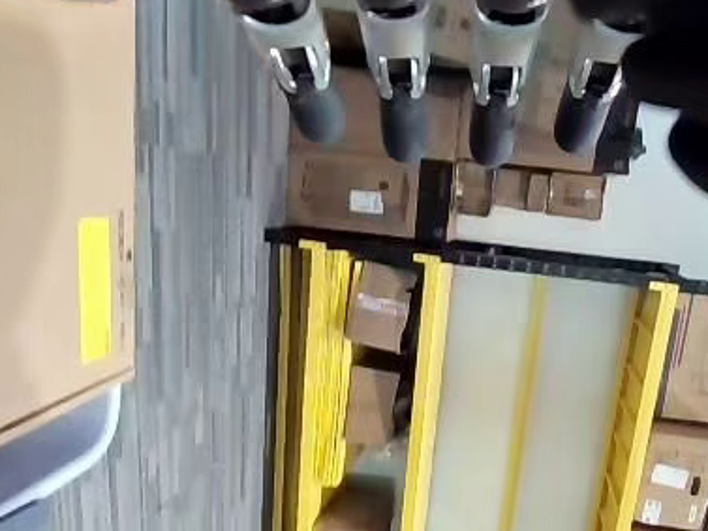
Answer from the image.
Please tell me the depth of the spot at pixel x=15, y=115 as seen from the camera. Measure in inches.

15.5 in

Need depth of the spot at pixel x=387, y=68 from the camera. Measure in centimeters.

15.9 cm

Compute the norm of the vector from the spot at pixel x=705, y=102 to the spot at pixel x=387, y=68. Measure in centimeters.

9.9 cm

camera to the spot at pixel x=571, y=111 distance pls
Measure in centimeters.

19.1 cm

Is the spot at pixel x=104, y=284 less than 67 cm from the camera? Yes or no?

yes

